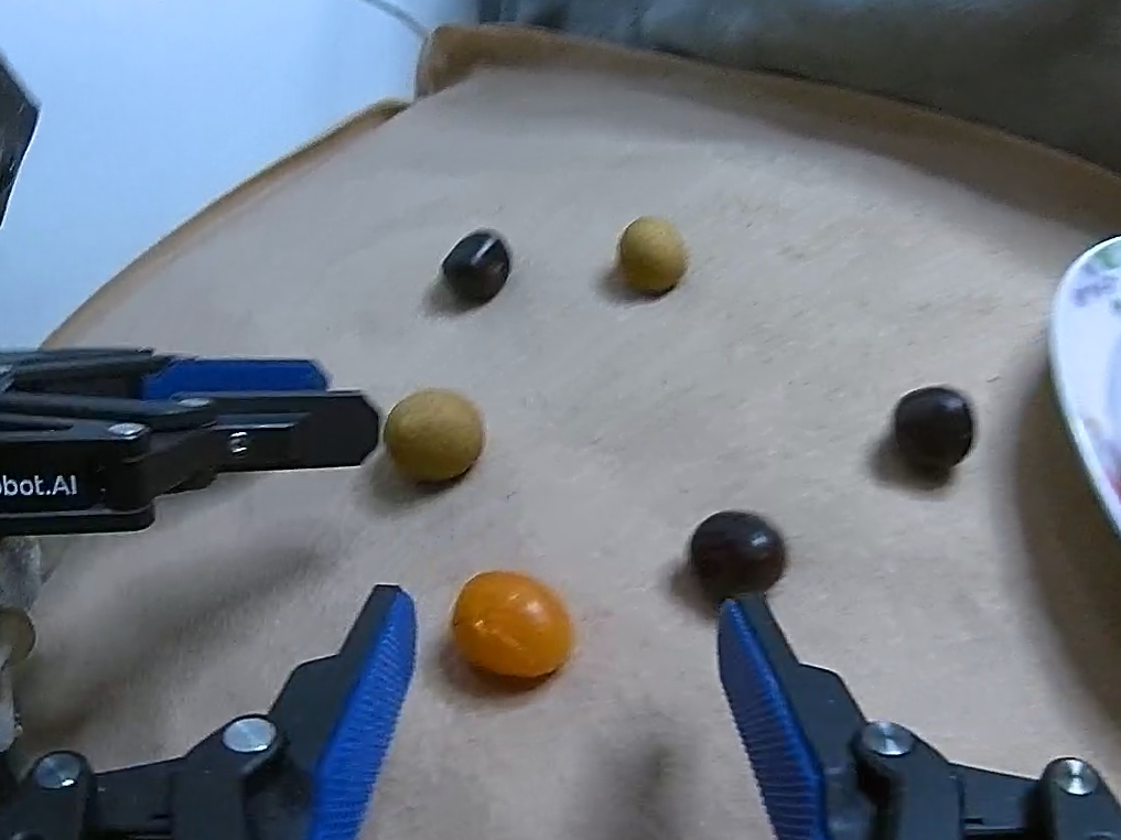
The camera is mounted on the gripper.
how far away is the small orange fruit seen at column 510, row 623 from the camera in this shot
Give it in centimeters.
It's about 14.3 cm away.
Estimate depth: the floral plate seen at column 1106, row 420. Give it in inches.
The floral plate seen at column 1106, row 420 sits about 5.6 in away.
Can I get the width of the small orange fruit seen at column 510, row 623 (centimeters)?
2.7 cm wide.
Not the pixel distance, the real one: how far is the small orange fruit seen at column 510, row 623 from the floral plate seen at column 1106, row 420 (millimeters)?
~166 mm
